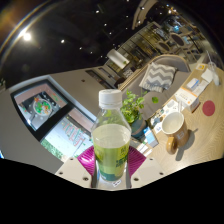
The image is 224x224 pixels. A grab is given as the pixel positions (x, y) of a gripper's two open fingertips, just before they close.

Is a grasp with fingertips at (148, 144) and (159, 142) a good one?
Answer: Yes

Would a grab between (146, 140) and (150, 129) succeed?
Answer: No

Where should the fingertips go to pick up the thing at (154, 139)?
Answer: [[146, 143], [158, 134]]

